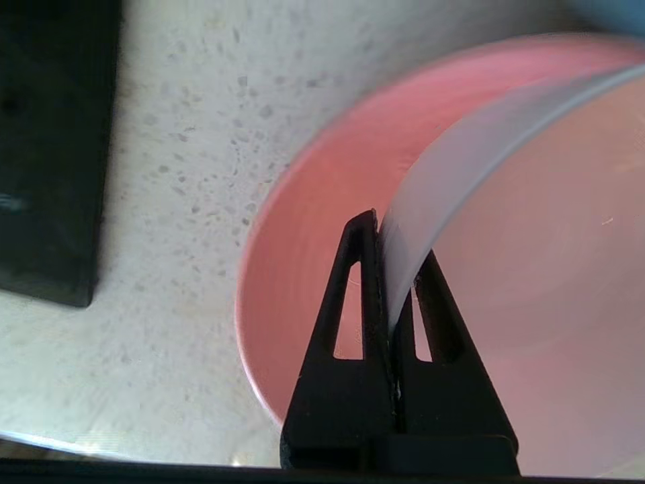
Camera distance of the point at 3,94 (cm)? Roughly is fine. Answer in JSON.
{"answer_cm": 15}
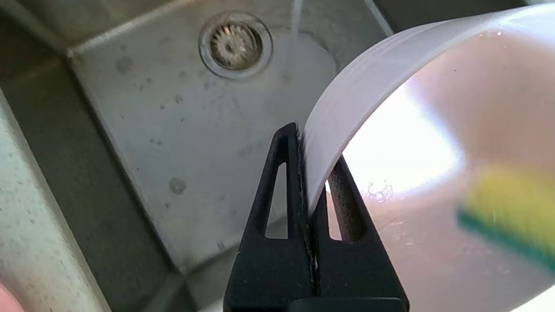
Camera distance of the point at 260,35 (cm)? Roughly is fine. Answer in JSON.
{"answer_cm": 55}
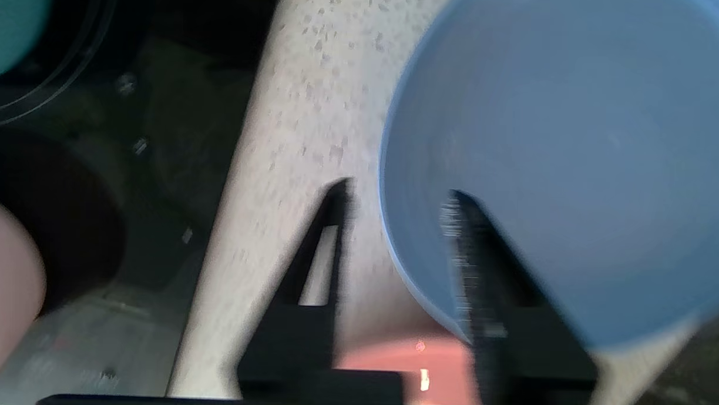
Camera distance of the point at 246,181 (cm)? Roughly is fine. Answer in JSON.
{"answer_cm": 19}
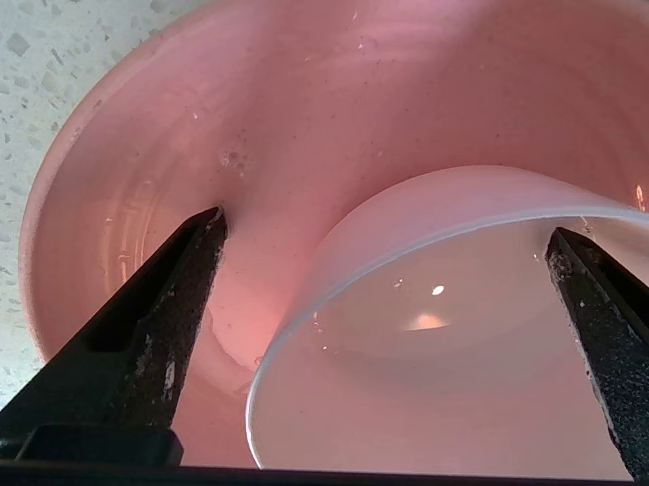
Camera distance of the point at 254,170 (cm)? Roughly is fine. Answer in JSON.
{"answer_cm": 13}
